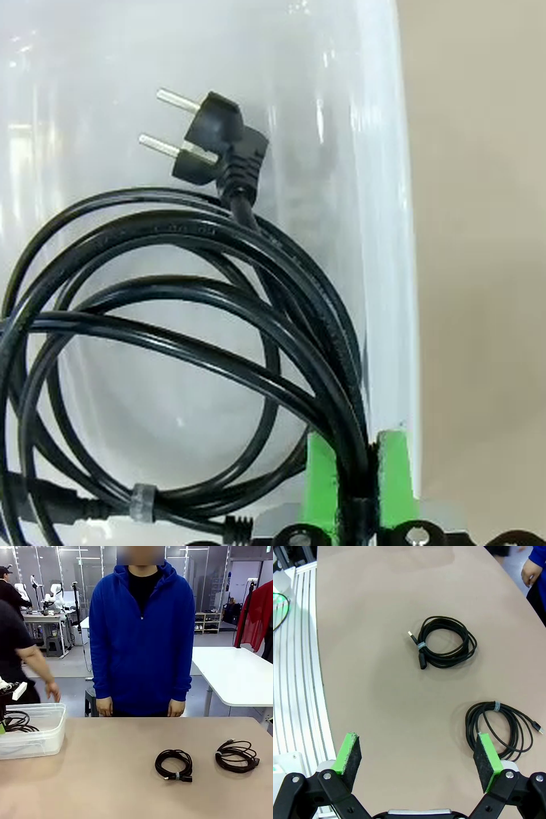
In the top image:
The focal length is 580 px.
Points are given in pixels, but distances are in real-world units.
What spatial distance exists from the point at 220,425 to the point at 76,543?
0.396ft

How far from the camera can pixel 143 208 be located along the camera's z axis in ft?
0.858

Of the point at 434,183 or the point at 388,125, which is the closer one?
the point at 388,125

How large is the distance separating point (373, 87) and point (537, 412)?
0.200 metres

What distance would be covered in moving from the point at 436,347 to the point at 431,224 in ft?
0.194

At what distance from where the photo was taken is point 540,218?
0.244 meters

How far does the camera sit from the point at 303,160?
0.250m

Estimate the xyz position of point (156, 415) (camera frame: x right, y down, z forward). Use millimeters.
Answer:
(-61, 71, 286)

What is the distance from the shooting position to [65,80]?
25.6 cm

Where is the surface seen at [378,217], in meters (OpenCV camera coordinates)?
(0.027, -0.015, 0.149)

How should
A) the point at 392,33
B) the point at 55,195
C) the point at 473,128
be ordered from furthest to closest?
the point at 55,195 > the point at 473,128 > the point at 392,33

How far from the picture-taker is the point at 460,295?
0.845ft

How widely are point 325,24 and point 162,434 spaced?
0.212 m

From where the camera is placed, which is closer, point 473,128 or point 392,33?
point 392,33

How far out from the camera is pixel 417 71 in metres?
0.239

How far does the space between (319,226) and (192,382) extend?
3.85 inches

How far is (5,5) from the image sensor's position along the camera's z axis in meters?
0.225

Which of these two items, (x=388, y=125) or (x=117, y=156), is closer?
(x=388, y=125)

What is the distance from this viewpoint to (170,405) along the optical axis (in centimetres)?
28.3

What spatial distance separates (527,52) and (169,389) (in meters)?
0.233

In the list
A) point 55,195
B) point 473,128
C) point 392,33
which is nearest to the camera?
point 392,33

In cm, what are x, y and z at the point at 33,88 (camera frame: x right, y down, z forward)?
(-11.8, -8.9, 25.7)

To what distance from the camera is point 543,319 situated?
0.253 meters
